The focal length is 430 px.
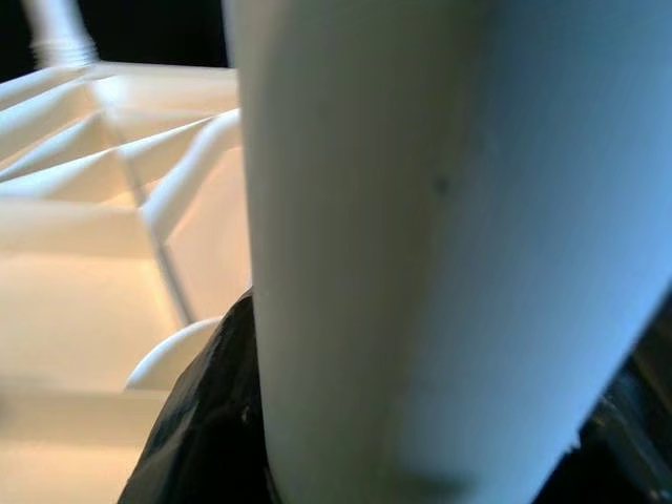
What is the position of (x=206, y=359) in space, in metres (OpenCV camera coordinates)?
(-0.020, 0.017, 0.065)

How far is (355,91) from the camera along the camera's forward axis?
0.046 meters

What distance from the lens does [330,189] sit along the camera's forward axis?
5.1cm

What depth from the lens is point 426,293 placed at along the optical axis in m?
0.053

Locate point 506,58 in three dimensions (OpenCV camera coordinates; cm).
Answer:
(1.7, -1.9, 4.2)

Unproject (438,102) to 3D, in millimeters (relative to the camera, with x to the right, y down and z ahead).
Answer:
(11, -15, 44)

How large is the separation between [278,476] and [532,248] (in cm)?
4.8

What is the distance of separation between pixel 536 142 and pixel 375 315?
28 mm

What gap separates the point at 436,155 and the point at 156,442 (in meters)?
0.053

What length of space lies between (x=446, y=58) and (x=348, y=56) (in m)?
0.010

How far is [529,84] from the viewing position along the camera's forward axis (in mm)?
43

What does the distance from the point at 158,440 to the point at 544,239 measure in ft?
0.187

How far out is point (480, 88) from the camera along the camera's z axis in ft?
0.142

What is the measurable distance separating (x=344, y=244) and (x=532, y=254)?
2.3 centimetres

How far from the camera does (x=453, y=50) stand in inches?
1.67

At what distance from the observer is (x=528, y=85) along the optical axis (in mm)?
43

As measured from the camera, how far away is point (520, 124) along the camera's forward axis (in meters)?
0.044

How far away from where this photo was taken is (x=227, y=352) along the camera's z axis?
64 mm
